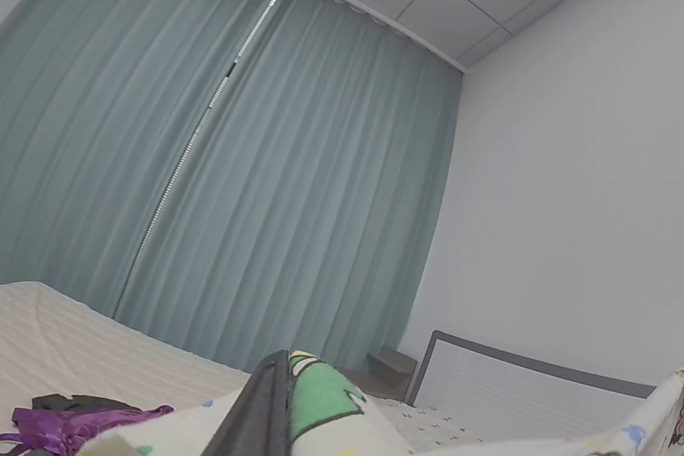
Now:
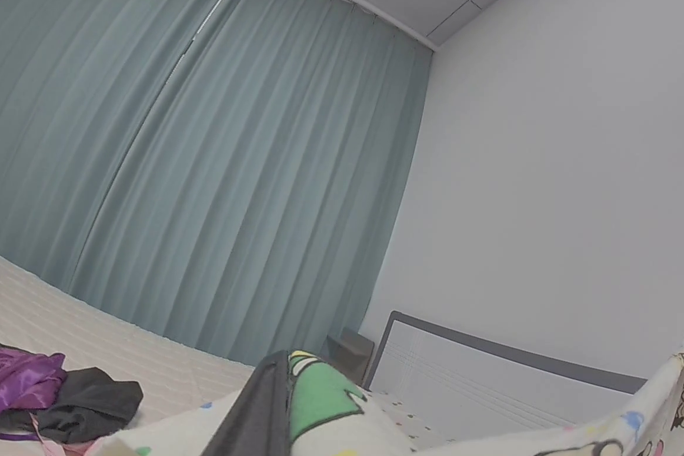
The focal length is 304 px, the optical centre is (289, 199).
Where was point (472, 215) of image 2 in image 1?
[512, 241]
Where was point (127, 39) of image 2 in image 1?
[168, 59]
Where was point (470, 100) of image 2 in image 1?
[505, 127]
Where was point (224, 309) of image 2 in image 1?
[272, 331]
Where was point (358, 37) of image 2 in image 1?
[393, 60]
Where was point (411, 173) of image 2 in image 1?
[445, 195]
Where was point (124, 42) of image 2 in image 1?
[166, 62]
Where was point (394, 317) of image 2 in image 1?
[436, 336]
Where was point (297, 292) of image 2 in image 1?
[340, 313]
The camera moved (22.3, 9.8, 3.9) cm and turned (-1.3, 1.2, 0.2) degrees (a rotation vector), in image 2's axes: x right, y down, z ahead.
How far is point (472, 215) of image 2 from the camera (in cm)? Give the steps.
Match in image 1: (512, 241)
Lens distortion: too large to triangulate
Estimated depth ≈ 125.7 cm
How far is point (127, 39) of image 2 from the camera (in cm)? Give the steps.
Match in image 1: (168, 59)
Lens distortion: too large to triangulate
Estimated depth ≈ 159.6 cm
